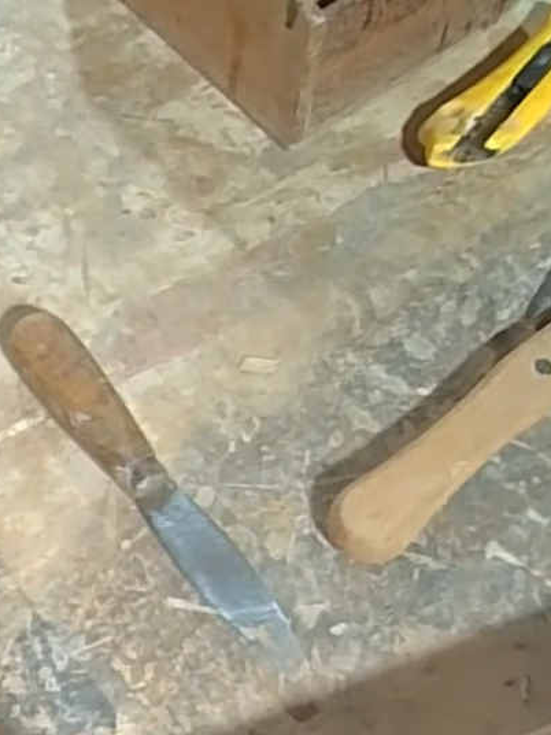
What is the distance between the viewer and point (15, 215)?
36.7 cm

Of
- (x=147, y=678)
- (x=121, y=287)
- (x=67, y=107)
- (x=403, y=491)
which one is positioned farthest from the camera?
(x=67, y=107)

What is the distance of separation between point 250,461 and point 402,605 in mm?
77

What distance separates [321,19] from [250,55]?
51 millimetres

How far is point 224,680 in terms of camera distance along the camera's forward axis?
0.275 meters

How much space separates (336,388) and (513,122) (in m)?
0.150

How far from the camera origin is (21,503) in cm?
29.8

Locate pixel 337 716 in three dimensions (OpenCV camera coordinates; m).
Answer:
(0.021, 0.119, 0.275)

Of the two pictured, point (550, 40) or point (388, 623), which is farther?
point (550, 40)

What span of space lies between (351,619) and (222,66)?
0.862ft

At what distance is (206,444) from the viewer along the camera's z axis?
320 millimetres

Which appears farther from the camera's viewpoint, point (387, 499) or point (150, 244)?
point (150, 244)

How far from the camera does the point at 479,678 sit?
0.289m

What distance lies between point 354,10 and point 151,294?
138mm

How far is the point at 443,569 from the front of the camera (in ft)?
1.009

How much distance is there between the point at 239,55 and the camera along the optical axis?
0.394 metres

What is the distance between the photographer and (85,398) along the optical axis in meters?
0.301

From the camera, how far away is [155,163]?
15.39 inches

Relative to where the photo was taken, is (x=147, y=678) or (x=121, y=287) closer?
(x=147, y=678)

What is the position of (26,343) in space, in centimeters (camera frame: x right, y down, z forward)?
(-9.6, -0.9, 31.1)

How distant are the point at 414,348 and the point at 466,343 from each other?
2.2cm

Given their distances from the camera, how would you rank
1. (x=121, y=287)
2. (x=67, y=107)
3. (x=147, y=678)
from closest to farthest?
(x=147, y=678), (x=121, y=287), (x=67, y=107)

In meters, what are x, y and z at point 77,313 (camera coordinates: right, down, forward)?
(-0.084, -0.022, 0.344)
